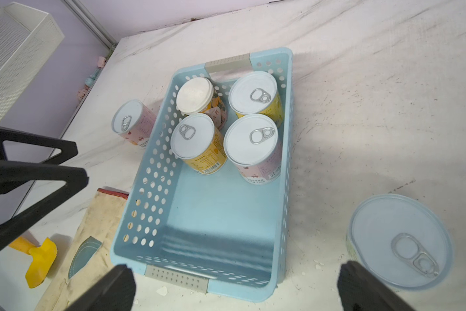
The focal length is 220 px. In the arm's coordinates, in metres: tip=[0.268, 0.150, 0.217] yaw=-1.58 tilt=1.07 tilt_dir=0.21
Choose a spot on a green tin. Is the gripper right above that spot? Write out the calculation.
Green tin: pixel (400, 241)
Where the gripper would land: (299, 291)
Offset right in the image ≈ 0.099 m
Offset up in the image ≈ 0.034 m
Image right, in the arm's axes = (cos(yaw), sin(yaw)) = (cos(-1.58), sin(-1.58)) = (-0.009, -1.000)
Image up, in the arm's axes = (-sin(yaw), cos(yaw)) = (1.000, -0.009)
Move = offset right * image right + offset up * image up = 0.099 * (-0.009, -1.000) + 0.034 * (1.000, -0.009) = (0.033, -0.099) m
New position = tip + move = (0.268, 0.150) + (0.033, -0.099) = (0.301, 0.051) m
Distance to move = sqrt(0.033^2 + (-0.099)^2) = 0.104 m
Lined up (within 0.02 m)? 0.104 >= 0.02, so no
